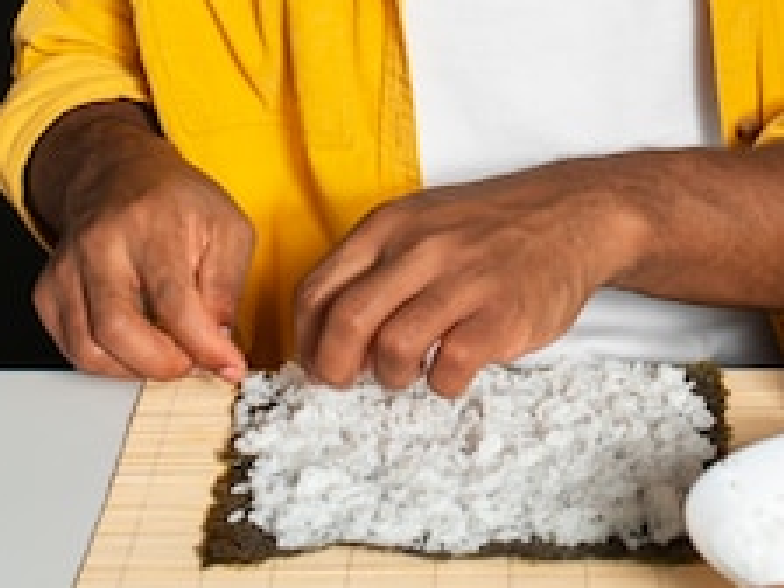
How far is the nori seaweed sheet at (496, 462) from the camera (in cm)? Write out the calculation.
Endpoints: (222, 455), (727, 452)
Real size ≈ 25.7 cm
Apparent size = √((727 - 222)² + (455 - 452)²) = 505 px
Focal length ≈ 3040 px
Depth = focal length · real size / apparent size = 3040 · 25.7 / 505 = 154.7 cm
